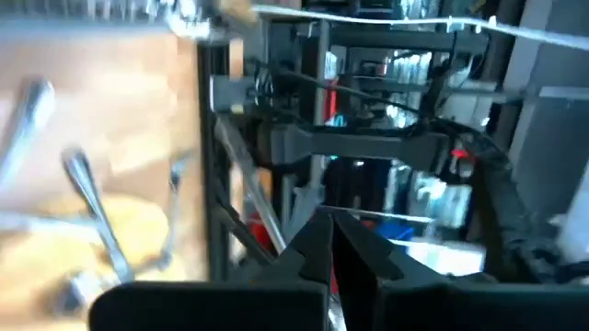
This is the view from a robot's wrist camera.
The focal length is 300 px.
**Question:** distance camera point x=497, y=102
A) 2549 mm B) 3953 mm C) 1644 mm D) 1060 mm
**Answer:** A

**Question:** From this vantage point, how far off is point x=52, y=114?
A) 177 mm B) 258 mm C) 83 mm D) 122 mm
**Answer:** B

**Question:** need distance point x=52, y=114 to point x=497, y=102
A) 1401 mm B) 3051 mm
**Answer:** B

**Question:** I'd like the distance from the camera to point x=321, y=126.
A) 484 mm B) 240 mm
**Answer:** A

